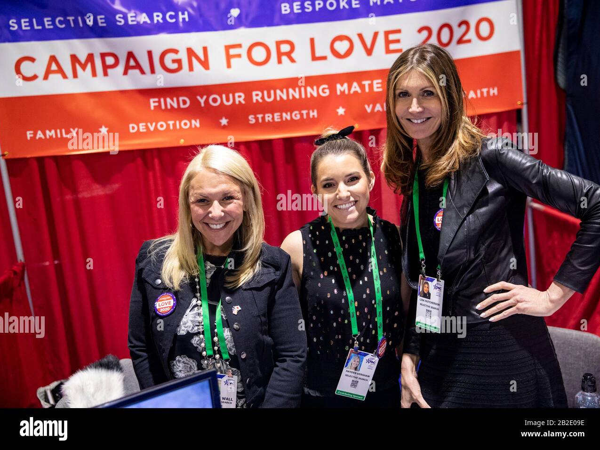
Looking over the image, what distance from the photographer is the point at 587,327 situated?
9.02 feet

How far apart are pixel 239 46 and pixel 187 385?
7.75 ft

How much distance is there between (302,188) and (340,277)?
4.42 feet

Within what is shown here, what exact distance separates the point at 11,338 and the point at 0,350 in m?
0.13

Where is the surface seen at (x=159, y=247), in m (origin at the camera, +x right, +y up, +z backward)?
(-0.54, -0.09, -1.82)

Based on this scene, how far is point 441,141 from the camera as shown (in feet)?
5.97

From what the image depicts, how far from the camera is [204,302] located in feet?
5.52

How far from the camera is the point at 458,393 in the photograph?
179 cm

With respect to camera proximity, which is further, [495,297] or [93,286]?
[93,286]

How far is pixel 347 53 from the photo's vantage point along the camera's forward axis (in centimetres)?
293

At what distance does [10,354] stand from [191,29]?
2.26 meters

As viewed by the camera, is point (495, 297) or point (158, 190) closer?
point (495, 297)

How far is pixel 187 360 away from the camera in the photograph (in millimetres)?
1676

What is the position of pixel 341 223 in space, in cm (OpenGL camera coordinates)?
(17, 0, -196)

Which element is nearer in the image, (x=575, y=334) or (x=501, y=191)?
(x=501, y=191)

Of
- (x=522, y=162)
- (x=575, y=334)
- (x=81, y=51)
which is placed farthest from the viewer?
(x=81, y=51)

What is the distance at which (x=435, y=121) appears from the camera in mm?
1793

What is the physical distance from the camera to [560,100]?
313 cm

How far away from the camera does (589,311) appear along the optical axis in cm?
272

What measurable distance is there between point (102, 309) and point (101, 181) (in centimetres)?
88

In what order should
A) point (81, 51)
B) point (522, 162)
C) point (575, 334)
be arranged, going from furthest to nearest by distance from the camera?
1. point (81, 51)
2. point (575, 334)
3. point (522, 162)

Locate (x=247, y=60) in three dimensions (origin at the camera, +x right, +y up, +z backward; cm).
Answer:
(-33, 102, -295)

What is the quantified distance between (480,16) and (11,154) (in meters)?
3.06
